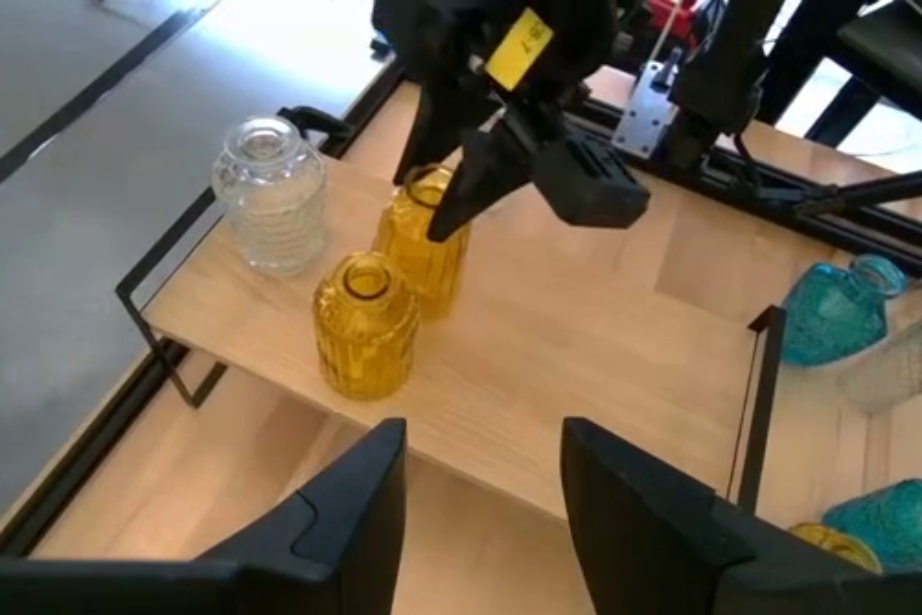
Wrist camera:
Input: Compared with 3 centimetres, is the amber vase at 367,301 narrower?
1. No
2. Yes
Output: 1
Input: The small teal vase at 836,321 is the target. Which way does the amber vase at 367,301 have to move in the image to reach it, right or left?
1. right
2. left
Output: 1
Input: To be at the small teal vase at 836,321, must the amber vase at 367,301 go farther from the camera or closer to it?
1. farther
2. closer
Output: 1
